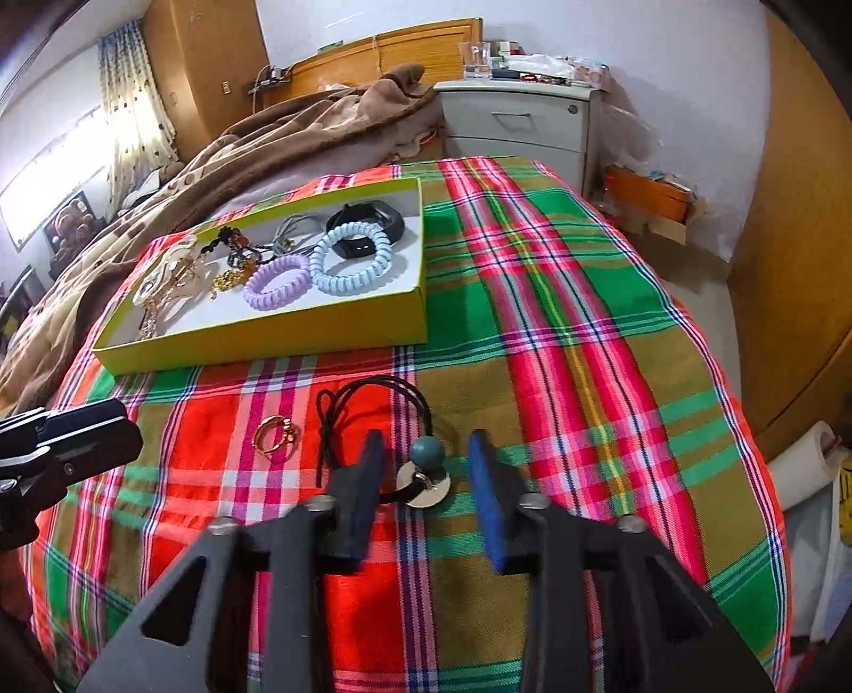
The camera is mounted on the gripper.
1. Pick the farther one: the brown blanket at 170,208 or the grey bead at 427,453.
The brown blanket
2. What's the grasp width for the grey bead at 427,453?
0.013 meters
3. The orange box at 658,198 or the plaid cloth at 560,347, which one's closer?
The plaid cloth
